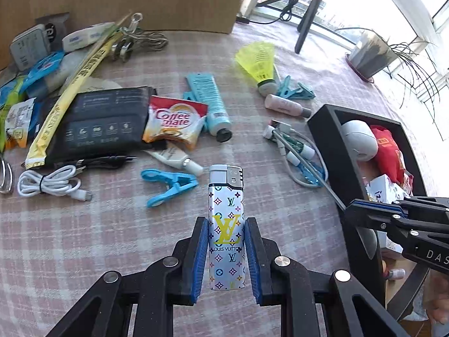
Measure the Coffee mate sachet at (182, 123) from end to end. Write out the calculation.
Physical span ≈ 5.5 cm
Opposite edges: (148, 118), (202, 127)
Span in the image = √((202 - 148)² + (127 - 118)²) = 55 px
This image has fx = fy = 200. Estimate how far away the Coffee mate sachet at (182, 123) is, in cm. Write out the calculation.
Depth = focal length · physical span / span in the image = 200 · 5.5 / 55 = 20.0 cm
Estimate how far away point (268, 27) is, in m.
0.379
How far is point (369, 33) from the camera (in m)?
0.343
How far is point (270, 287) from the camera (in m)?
0.066
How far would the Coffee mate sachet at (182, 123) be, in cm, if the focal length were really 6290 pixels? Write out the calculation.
Depth = focal length · physical span / span in the image = 6290 · 5.5 / 55 = 629.0 cm
